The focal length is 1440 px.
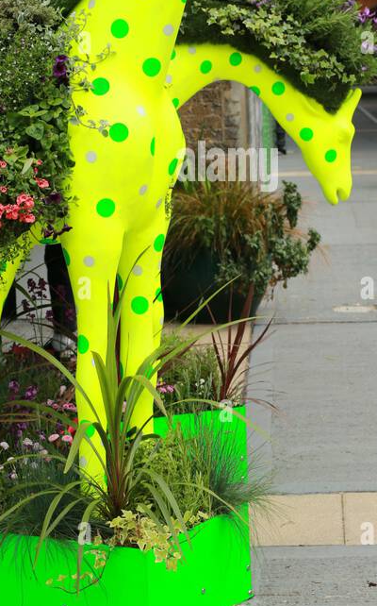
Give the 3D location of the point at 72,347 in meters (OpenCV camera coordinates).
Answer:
(-0.50, 0.19, 6.24)

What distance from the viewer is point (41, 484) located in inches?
187

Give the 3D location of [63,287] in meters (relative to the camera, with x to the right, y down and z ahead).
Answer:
(-0.68, -0.09, 7.83)

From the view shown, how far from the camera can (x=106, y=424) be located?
4.79m

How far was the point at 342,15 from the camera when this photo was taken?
6.63 metres

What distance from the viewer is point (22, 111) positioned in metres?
4.60

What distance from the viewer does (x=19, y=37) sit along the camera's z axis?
4.66 metres

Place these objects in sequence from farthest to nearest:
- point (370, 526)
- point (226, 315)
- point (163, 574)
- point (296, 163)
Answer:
point (296, 163) > point (226, 315) > point (370, 526) > point (163, 574)

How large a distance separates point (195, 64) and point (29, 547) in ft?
8.92

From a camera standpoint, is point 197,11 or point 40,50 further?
point 197,11

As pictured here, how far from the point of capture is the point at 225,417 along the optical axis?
5.27 m

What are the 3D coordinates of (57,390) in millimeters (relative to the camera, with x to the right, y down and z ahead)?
(-521, 346, 5796)

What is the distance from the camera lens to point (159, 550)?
4.50 meters

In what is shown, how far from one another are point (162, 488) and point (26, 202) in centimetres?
99

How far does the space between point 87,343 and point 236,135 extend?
17.3 feet

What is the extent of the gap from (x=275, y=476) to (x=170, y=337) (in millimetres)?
1372

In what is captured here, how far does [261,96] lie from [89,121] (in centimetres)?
166

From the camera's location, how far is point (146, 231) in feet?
16.5

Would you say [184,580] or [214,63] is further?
[214,63]

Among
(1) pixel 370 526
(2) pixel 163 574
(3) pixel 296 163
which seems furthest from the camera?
(3) pixel 296 163

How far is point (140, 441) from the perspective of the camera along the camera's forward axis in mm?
4862

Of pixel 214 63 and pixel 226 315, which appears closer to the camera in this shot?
pixel 214 63

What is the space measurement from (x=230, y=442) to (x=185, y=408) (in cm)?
77
